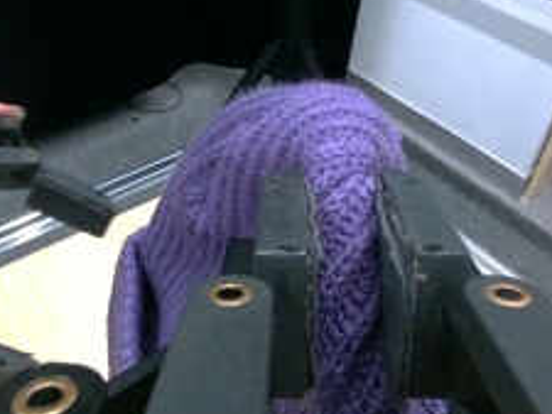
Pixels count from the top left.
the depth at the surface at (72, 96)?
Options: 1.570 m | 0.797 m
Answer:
1.570 m
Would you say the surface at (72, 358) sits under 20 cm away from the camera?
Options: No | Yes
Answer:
No
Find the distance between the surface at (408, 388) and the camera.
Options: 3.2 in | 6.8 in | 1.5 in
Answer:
3.2 in
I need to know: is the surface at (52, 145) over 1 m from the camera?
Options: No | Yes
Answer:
Yes
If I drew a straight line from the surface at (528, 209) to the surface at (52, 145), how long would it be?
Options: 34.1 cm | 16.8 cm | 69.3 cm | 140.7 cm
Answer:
140.7 cm
